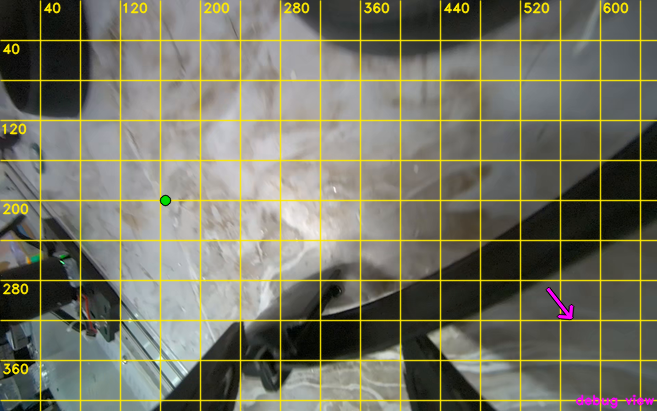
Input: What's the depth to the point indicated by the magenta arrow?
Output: 85 millimeters
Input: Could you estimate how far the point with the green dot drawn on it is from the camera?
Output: 196 millimeters
